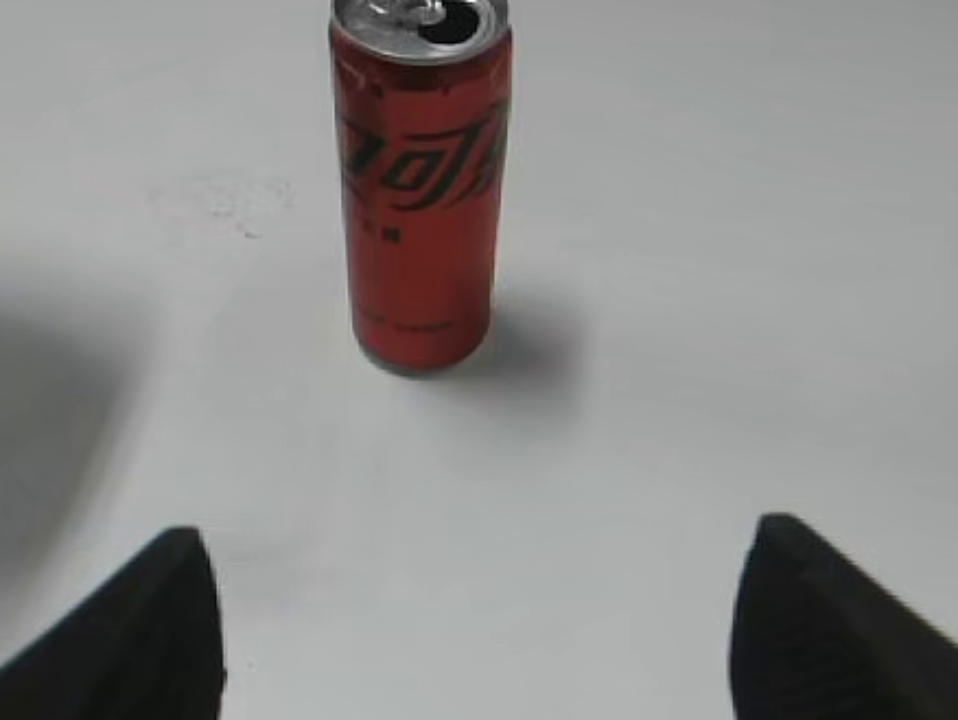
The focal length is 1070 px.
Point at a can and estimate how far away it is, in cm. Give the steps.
Pixel: (421, 165)
Edge pixels: (342, 166), (504, 166)
Apparent span = 504 - 342 = 162 px
Real span ~ 5.1 cm
Depth = focal length * real span / apparent span = 1070 * 5.1 / 162 = 33.7 cm
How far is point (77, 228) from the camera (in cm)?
44.6
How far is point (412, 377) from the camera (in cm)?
40.5
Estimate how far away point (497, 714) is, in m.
0.32
